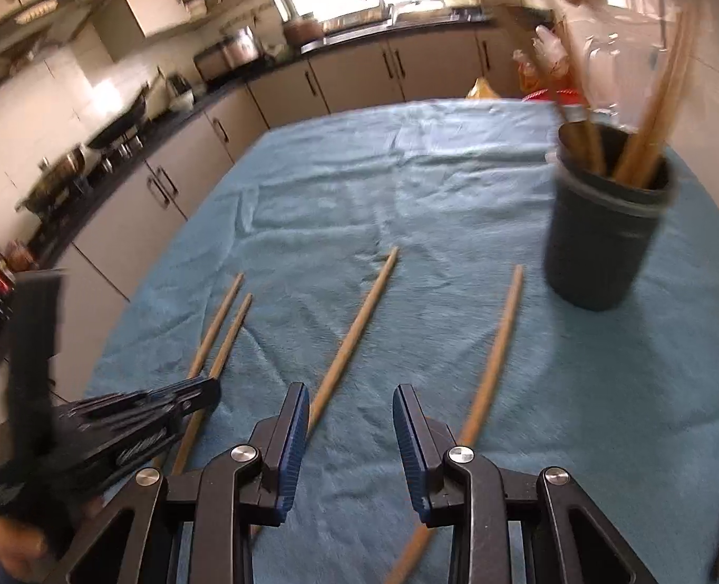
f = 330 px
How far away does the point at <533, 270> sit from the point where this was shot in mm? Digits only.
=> 212
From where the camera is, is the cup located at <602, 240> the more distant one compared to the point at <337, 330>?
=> No
